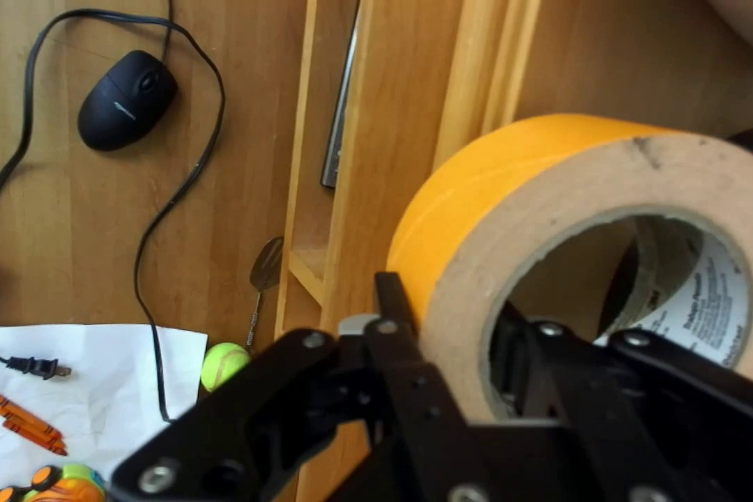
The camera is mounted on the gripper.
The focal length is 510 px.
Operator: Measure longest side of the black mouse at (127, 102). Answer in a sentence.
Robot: The overall length of the black mouse at (127, 102) works out to 10.8cm.
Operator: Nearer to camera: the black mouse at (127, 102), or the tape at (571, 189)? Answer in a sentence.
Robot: Comparing how far the black mouse at (127, 102) and the tape at (571, 189) are from the camera, the nearer is the tape.
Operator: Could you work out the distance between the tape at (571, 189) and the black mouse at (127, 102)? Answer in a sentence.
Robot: The straight-line distance between the tape at (571, 189) and the black mouse at (127, 102) is 45.2cm.
